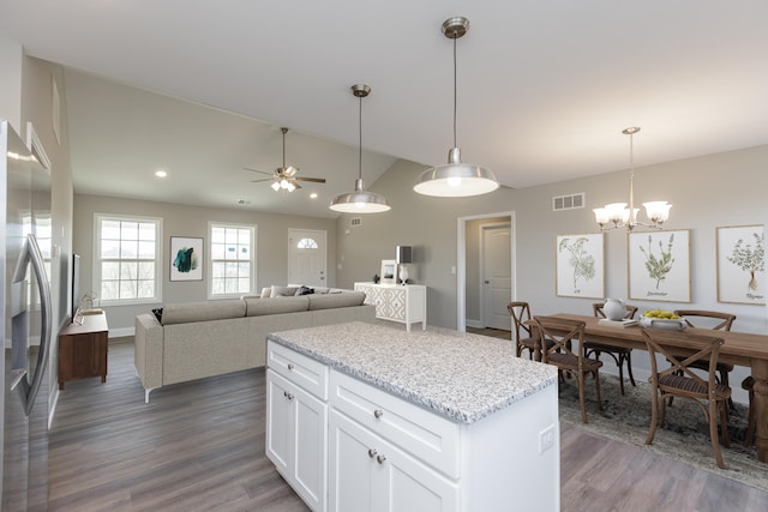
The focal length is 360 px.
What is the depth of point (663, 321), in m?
3.06
